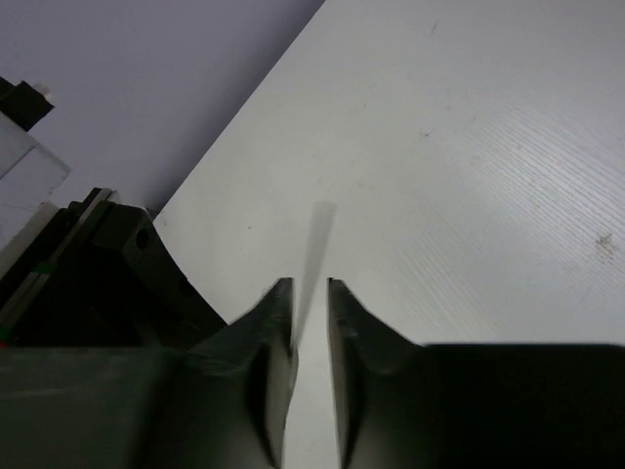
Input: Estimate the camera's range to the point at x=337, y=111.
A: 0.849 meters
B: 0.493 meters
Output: B
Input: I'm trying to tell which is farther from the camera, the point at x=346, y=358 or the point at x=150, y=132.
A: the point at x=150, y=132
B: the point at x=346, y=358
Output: A
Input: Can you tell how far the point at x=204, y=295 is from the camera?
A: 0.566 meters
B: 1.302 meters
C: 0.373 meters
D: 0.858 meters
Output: A
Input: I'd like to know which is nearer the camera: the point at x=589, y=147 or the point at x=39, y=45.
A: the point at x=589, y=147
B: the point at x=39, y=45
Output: A
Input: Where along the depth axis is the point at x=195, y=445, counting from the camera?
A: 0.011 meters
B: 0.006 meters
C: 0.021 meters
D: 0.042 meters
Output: D
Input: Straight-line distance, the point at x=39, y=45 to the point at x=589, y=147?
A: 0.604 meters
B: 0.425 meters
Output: A
